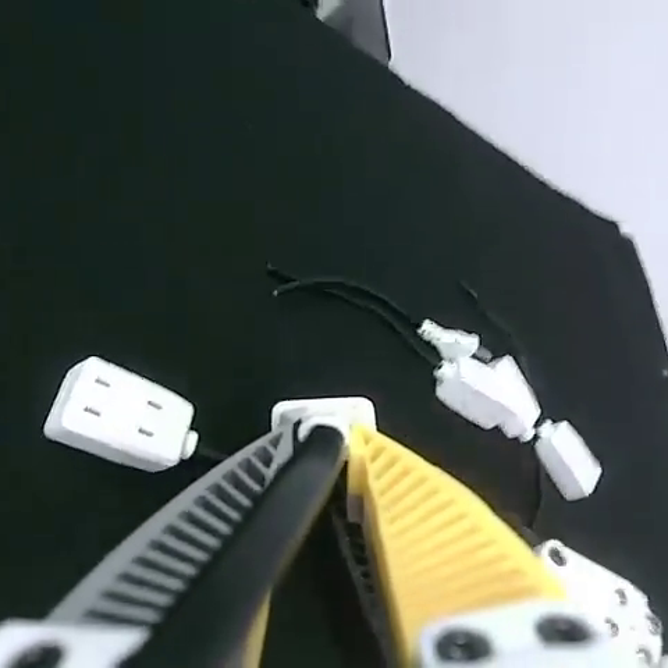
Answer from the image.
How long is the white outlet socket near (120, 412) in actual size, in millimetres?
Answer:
59
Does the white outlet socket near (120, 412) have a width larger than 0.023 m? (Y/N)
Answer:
Y.
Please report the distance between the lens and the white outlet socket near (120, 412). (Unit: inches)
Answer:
9.7
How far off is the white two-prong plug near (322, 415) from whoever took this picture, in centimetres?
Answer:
13.1
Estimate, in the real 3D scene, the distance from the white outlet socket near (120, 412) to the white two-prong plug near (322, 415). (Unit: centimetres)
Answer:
14.3
